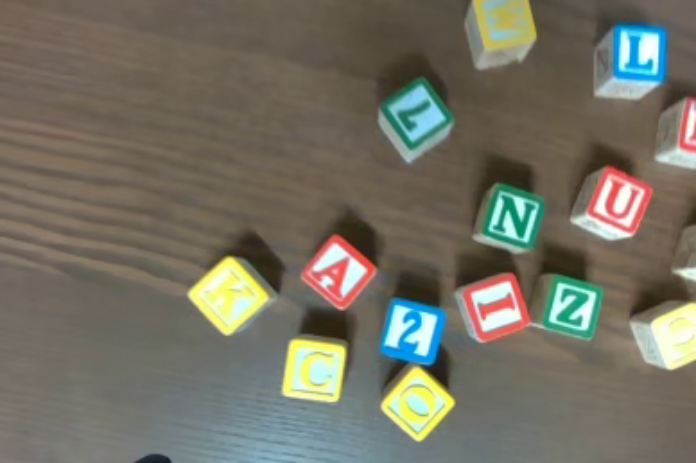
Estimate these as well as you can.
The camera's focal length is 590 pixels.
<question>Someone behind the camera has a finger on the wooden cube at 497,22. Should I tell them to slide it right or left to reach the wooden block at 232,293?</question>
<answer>left</answer>
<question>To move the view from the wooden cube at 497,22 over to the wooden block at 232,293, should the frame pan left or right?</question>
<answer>left</answer>
